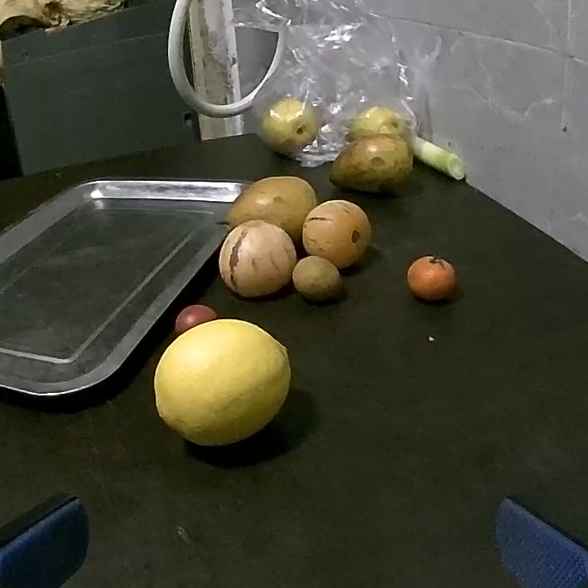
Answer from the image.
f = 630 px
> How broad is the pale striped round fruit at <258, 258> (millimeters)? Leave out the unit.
49
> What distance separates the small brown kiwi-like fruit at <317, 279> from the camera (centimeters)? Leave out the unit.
38.6
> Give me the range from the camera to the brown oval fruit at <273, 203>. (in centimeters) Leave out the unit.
42.8
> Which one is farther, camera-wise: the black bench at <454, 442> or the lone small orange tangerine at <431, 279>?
lone small orange tangerine
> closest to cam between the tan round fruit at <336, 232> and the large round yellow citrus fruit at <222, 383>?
large round yellow citrus fruit
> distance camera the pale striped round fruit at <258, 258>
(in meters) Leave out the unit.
0.388
